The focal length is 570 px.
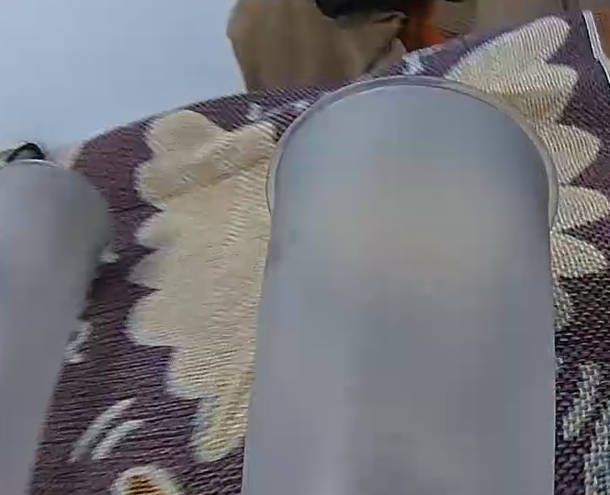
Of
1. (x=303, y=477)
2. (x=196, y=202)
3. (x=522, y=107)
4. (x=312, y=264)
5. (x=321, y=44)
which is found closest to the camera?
(x=303, y=477)

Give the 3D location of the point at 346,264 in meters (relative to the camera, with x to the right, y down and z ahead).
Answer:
(0.008, 0.003, 0.111)

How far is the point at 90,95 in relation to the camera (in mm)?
1653

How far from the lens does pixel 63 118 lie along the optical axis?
169.8 cm

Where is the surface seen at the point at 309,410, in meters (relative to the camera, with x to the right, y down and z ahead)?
(0.001, 0.029, 0.098)

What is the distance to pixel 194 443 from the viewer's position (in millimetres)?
194

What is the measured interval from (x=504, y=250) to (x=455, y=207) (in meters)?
0.014

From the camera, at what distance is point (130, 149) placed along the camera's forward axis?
0.365 meters

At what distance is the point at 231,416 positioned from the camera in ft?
0.650

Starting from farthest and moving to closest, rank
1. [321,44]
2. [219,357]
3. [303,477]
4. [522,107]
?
[321,44] > [522,107] > [219,357] > [303,477]

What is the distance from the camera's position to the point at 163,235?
0.317 metres

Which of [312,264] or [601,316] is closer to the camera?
[312,264]

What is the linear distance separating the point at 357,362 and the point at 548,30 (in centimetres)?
27.0

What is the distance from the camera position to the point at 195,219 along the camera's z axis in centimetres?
31.2

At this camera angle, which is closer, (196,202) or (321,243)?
(321,243)

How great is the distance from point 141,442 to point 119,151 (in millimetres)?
226

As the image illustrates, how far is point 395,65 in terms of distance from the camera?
302mm

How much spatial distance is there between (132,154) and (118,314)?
5.09 inches

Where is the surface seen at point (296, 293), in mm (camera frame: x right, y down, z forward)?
(-2, 9, 115)

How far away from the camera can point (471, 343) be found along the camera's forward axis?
99mm

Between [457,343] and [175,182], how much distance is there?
273 millimetres

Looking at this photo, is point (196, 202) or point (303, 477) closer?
point (303, 477)

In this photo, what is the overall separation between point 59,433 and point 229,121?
211 mm
